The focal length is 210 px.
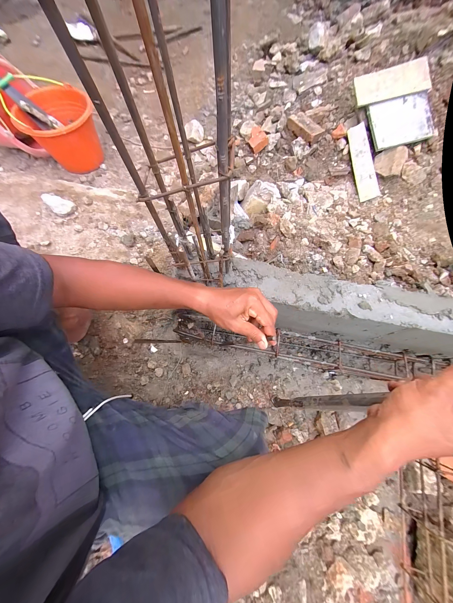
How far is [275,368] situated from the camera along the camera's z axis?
78.7cm

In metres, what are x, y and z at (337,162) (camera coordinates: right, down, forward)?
(0.481, -0.604, 0.906)

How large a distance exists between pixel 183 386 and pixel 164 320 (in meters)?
0.248

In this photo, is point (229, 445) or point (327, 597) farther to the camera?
point (327, 597)

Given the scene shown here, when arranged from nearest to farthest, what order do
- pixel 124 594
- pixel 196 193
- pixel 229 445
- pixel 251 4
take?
pixel 124 594 → pixel 229 445 → pixel 196 193 → pixel 251 4

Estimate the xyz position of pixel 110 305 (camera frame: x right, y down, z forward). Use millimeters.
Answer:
(-195, 7, 351)

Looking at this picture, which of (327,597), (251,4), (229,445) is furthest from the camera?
(251,4)

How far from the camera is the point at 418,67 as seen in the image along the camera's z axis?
775mm

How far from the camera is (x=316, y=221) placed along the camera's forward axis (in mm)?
854

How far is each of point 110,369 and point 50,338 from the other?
0.286 m

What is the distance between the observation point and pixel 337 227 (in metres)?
0.854

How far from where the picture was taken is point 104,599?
0.152m

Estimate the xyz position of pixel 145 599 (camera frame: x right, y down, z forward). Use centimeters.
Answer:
(-6.1, 22.4, 15.7)

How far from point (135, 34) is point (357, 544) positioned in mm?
2396

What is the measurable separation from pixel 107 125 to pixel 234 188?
0.665 m

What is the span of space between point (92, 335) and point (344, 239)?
37.57 inches

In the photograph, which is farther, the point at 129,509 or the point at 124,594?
the point at 129,509

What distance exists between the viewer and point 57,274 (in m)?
0.309

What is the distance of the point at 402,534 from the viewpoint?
63.5 centimetres

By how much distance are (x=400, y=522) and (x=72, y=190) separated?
1.601 m

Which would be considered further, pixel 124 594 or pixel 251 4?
pixel 251 4

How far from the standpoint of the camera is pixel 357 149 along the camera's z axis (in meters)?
0.870

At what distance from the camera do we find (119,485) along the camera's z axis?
317mm
